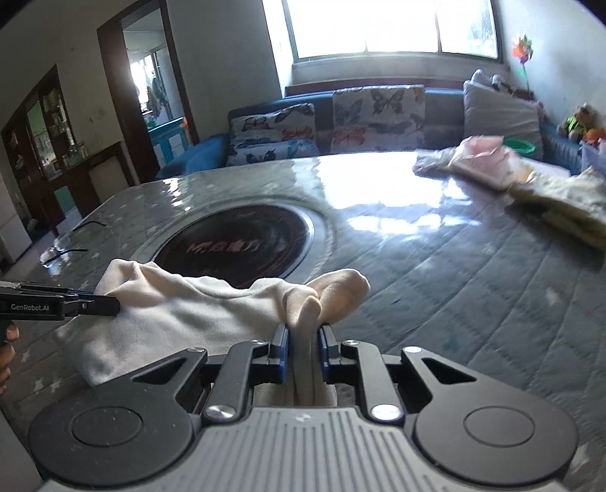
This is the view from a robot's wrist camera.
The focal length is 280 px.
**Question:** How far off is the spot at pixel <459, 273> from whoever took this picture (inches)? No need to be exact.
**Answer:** I'd say 10 in.

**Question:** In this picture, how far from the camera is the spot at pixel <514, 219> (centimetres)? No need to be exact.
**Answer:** 30 cm from the camera.

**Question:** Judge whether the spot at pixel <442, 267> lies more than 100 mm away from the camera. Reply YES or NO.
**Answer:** YES

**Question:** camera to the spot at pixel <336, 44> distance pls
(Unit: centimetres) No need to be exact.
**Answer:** 204 cm from the camera.

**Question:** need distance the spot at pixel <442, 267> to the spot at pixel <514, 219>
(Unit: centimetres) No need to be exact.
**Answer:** Estimated: 17 cm.

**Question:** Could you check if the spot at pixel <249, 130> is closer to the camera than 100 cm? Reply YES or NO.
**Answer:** NO

